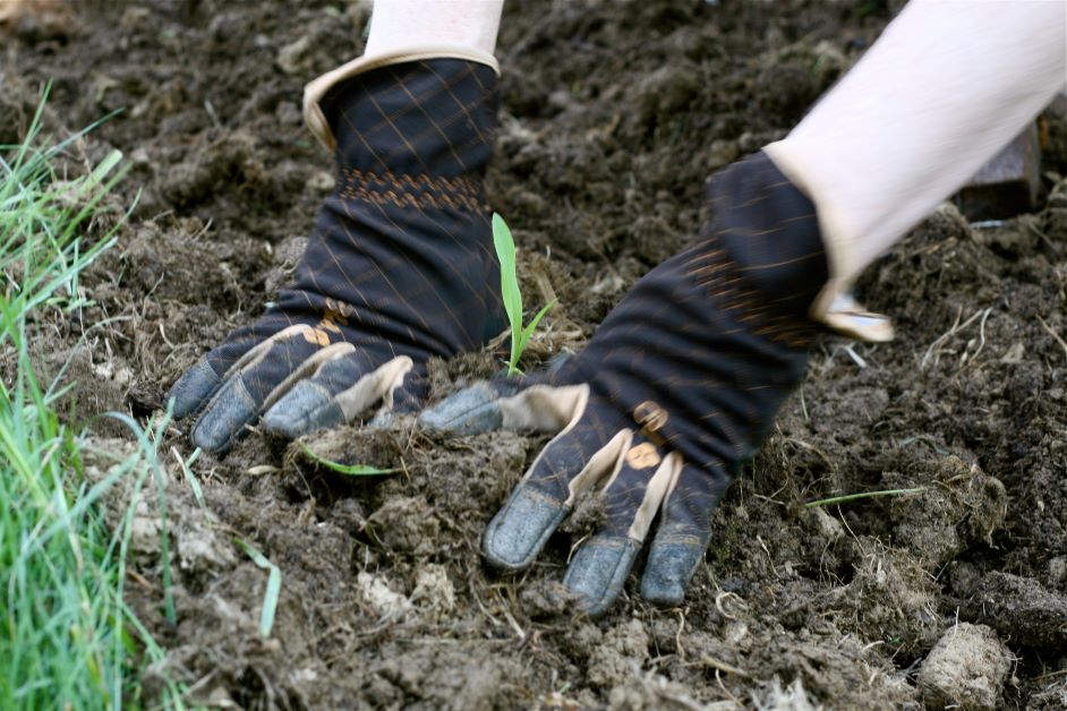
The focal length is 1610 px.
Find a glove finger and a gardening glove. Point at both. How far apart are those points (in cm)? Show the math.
Glove finger: pixel (622, 527), depth ≈ 77.5 cm
Gardening glove: pixel (664, 394), depth ≈ 78.9 cm
Offset across the image ≈ 6.7 cm
Depth offset = 78.9 - 77.5 = 1.4 cm
Total distance = √(offset across the image² + depth offset²) = √(6.7² + 1.4²) = 6.8 cm
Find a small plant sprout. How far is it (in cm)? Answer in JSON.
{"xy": [513, 293], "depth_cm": 84.3}
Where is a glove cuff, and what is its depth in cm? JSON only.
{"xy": [838, 262], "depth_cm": 73.7}
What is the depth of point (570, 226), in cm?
109.3
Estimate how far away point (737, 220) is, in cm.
76.4
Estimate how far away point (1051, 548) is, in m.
0.859
